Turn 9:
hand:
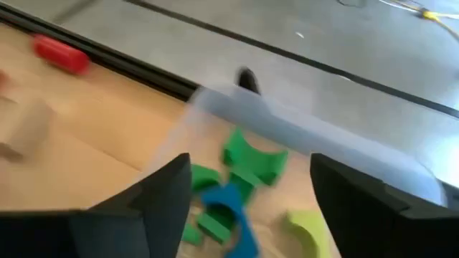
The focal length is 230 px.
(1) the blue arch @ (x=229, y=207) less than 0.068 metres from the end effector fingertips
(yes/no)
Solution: No
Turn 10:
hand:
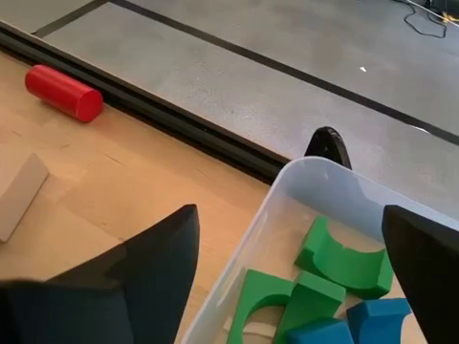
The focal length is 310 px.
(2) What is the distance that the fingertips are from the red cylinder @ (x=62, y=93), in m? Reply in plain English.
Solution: It measures 0.257 metres.
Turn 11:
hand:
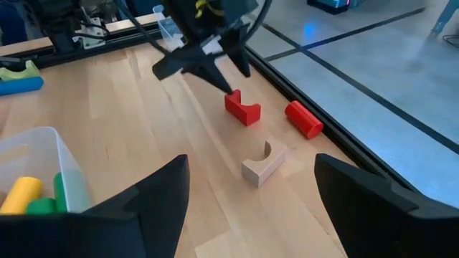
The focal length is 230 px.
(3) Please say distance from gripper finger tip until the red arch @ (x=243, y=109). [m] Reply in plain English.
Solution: About 0.265 metres.
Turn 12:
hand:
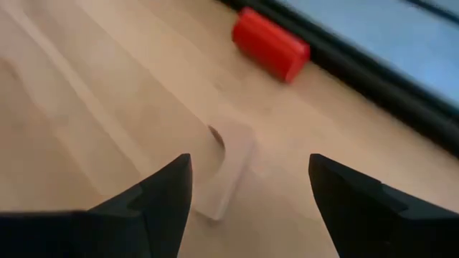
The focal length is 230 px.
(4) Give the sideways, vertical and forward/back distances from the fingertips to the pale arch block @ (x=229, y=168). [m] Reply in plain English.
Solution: Looks like 0.010 metres to the left, 0.032 metres down and 0.054 metres forward.
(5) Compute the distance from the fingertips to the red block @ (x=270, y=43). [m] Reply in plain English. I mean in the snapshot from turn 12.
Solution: 0.109 metres in a straight line.
